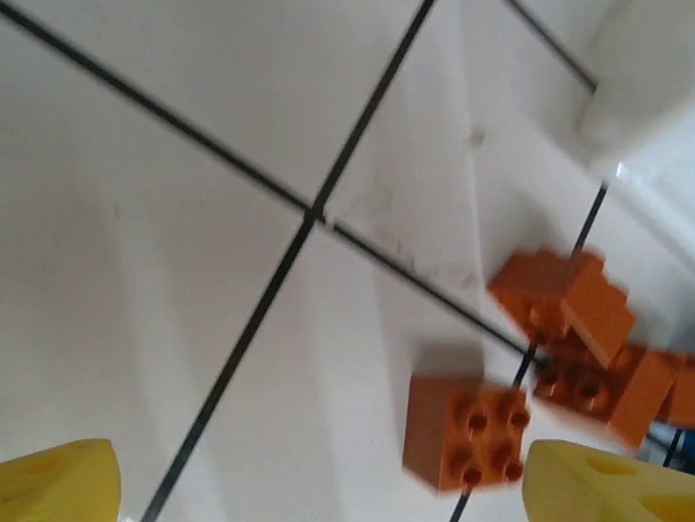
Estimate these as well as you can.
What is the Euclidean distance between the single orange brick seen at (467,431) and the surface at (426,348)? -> I'd say 3.0 cm.
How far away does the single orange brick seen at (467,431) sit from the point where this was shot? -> Around 15.9 cm.
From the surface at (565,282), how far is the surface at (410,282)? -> About 4.6 cm.
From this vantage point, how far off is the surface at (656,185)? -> Looks like 17.2 cm.
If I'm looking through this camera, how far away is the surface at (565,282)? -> Somewhere near 16.6 cm.
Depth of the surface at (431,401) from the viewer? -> It's about 16.6 cm away.
